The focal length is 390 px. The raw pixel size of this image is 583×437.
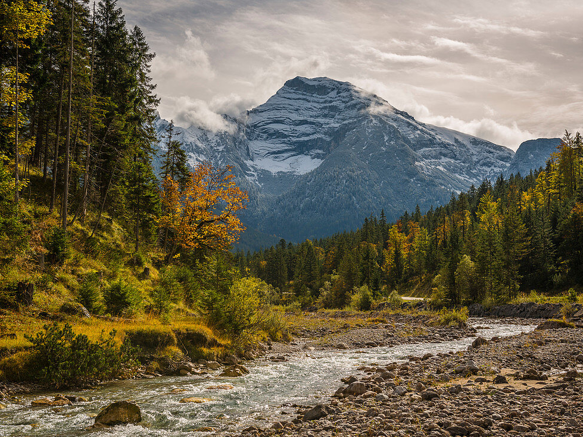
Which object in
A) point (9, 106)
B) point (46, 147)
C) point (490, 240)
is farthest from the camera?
point (490, 240)

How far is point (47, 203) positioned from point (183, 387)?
76.1ft

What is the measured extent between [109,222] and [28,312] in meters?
20.8

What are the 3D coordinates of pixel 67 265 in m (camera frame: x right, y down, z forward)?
(-14.00, 2.96, 24.31)

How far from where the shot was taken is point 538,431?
8.59 metres

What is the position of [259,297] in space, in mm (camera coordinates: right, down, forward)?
(-2211, 5416, 26554)

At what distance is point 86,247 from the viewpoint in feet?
96.7

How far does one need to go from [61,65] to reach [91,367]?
2450 cm

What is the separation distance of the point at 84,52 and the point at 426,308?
53.4 meters

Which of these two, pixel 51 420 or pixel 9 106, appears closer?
pixel 51 420

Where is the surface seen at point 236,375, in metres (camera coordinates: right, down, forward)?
(-2.54, 7.29, 17.92)

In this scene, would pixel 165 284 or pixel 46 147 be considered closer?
pixel 165 284

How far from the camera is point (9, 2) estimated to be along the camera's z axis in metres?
22.6

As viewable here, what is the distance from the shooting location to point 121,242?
36188 millimetres

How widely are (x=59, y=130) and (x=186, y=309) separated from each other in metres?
15.4

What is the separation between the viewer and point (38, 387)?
46.5 feet

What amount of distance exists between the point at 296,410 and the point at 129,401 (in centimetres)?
526

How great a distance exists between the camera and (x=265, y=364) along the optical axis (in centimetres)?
2089

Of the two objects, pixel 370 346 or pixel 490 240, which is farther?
pixel 490 240

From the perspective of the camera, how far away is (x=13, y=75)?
2178 centimetres

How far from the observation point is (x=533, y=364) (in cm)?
1693

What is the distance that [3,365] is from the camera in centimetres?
1418

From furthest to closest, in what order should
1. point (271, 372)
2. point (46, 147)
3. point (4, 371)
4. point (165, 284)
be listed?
1. point (46, 147)
2. point (165, 284)
3. point (271, 372)
4. point (4, 371)
